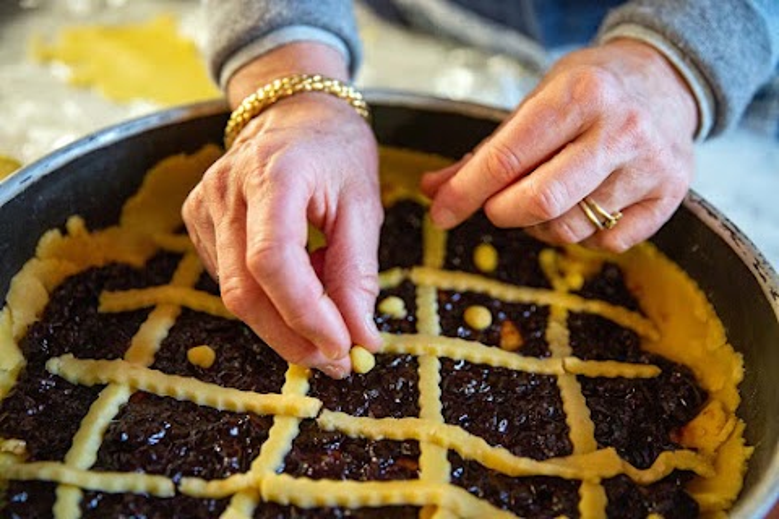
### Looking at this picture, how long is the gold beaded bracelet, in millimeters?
62

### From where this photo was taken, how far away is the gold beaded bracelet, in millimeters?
639

